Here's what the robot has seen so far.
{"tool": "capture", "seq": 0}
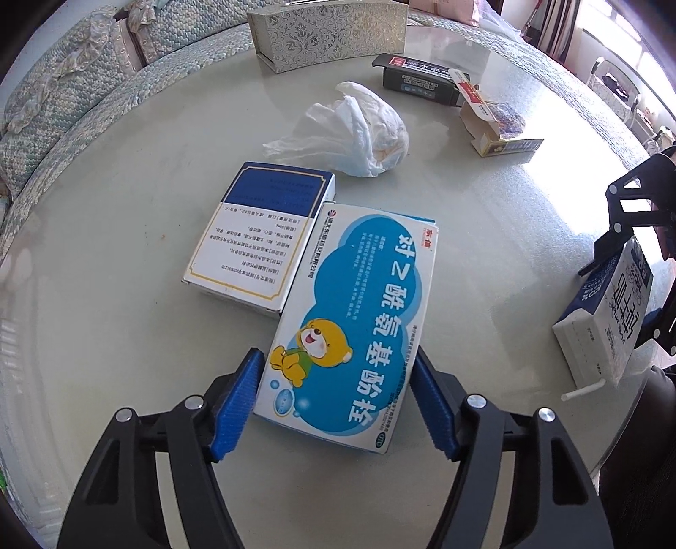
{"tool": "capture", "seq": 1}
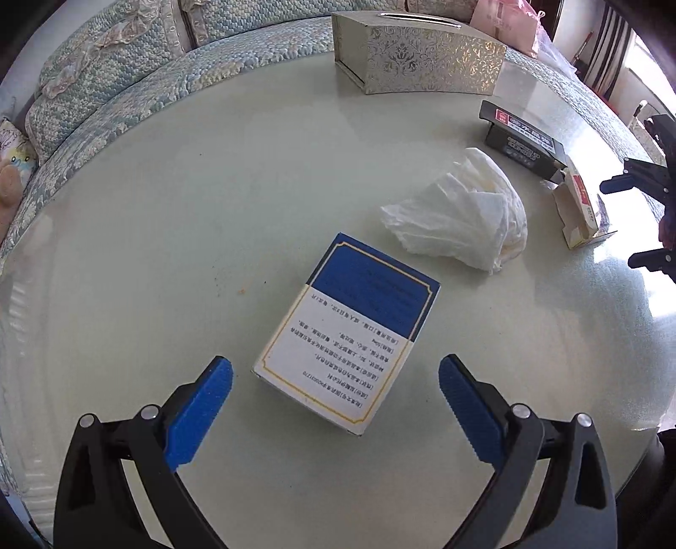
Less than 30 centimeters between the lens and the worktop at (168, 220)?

Yes

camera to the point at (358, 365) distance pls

Approx. 11.1 centimeters

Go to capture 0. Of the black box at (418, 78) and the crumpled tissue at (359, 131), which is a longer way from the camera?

The black box

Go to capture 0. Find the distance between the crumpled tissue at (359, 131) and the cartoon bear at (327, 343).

Approx. 11.7 centimeters

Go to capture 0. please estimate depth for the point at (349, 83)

Approx. 14.5 centimeters

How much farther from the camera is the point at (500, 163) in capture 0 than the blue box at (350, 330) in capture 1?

5.3 centimeters

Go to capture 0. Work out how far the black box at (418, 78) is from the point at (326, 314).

Approx. 23.8 centimeters

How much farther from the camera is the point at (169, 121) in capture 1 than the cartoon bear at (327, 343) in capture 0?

13.3 centimeters

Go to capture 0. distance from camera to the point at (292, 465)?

Approx. 10.8 centimeters

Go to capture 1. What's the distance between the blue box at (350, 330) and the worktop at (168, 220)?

Approx. 17.2 centimeters

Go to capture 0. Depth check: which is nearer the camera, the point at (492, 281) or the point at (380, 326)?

The point at (380, 326)

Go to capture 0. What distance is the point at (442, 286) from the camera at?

Approx. 13.7 centimeters

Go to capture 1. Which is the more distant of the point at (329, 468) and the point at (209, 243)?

The point at (209, 243)

